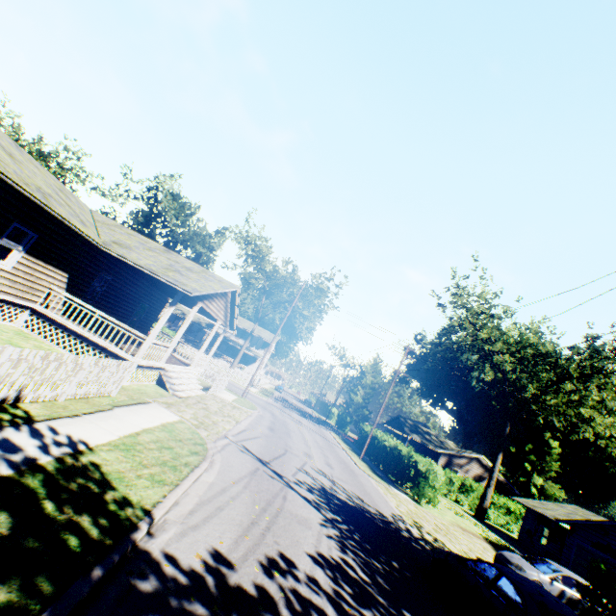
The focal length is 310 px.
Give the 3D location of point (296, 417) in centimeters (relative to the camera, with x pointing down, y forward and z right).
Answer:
(1295, 3650, -131)

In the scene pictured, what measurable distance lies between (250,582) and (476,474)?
48.0 m

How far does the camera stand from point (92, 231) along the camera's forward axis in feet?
44.1

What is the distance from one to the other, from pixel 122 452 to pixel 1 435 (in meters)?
2.21

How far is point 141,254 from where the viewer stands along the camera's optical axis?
1462 cm

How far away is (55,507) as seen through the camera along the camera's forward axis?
440 centimetres

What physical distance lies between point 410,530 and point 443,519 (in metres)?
9.85

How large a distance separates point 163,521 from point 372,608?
4.59 m

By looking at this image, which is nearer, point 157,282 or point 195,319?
point 157,282

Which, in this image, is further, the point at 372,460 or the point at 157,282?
the point at 372,460

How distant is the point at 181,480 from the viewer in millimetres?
7055

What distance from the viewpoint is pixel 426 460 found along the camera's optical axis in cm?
2233

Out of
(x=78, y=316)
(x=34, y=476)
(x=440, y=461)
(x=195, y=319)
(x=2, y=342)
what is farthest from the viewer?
(x=195, y=319)

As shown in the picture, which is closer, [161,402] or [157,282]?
[161,402]

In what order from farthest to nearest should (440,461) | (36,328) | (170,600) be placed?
(440,461) > (36,328) > (170,600)

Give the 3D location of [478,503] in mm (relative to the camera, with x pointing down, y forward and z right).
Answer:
(20628, 32438, 17993)

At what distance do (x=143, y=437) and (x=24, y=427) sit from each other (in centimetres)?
285

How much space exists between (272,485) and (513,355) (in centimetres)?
3981

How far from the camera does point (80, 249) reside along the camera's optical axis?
44.6 feet

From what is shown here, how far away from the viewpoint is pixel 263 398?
36688 mm

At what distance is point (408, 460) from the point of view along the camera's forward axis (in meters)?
24.7

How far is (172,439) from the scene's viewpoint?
9.22 m

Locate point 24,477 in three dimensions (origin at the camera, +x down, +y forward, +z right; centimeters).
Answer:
(256, 464, -427)
